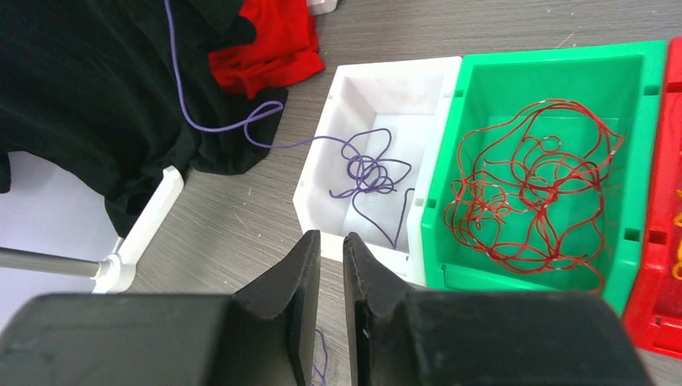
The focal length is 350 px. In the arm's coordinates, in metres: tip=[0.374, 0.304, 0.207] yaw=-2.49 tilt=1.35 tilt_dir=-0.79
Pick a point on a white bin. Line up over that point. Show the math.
White bin: pixel (392, 96)
Where the gripper would land: (439, 298)
Gap right in the picture: about -0.011 m
Gap up in the picture: about 0.188 m
Picture right, in the arm's axes = (cos(yaw), sin(yaw)) = (cos(-2.49), sin(-2.49)) = (-0.795, -0.606)
Picture up, in the arm's axes = (-sin(yaw), cos(yaw)) = (0.606, -0.795)
Move = gap right * picture right + gap up * picture up = -0.011 * (-0.795, -0.606) + 0.188 * (0.606, -0.795) = (0.123, -0.143) m
New position = tip + move = (0.374, 0.304) + (0.123, -0.143) = (0.497, 0.161) m
Length of the move = sqrt(0.123^2 + (-0.143)^2) = 0.189 m
Lined up before moving (within 0.02 m)? 0.189 >= 0.02, so no
